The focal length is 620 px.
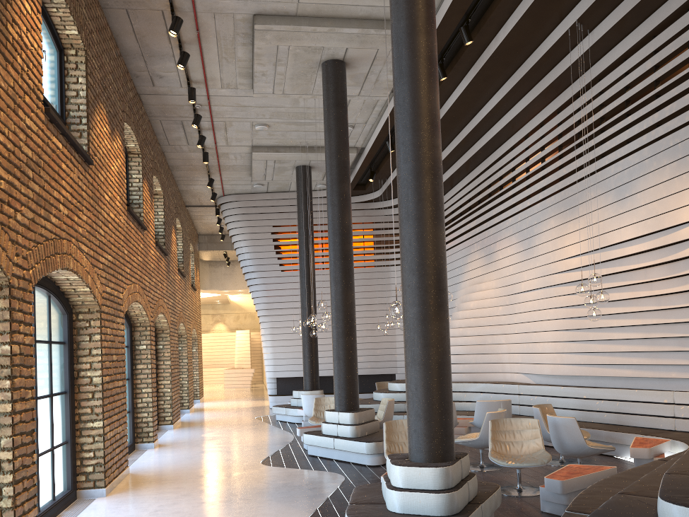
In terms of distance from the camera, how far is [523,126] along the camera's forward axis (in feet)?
36.9

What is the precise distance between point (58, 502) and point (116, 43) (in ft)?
20.9

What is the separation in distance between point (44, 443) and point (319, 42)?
643cm

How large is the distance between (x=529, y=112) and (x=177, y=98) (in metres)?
6.04

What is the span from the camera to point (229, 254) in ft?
93.0

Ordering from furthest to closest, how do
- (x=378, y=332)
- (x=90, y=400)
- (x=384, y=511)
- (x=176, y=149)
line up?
1. (x=378, y=332)
2. (x=176, y=149)
3. (x=90, y=400)
4. (x=384, y=511)

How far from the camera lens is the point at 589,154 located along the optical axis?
899cm

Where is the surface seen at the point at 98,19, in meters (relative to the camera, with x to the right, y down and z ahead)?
(-3.10, -2.98, 8.23)

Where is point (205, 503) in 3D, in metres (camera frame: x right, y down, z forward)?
(-1.51, 2.66, 6.53)

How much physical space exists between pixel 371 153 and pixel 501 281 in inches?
169

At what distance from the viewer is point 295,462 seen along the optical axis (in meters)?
8.86

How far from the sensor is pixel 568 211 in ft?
31.2

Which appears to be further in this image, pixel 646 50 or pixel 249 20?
pixel 249 20

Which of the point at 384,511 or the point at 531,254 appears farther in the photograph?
the point at 531,254

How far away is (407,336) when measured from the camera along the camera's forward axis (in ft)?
16.3

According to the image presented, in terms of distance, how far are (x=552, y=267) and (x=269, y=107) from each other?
19.2ft

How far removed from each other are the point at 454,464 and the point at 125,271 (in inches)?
243

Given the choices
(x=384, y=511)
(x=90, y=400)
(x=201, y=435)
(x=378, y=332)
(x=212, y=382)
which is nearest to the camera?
(x=384, y=511)

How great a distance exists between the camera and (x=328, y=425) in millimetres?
9108

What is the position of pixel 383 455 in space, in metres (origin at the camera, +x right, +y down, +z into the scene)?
(0.54, 2.73, 8.40)

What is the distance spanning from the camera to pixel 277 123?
41.7ft

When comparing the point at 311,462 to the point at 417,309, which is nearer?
the point at 417,309

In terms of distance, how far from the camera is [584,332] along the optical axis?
934cm
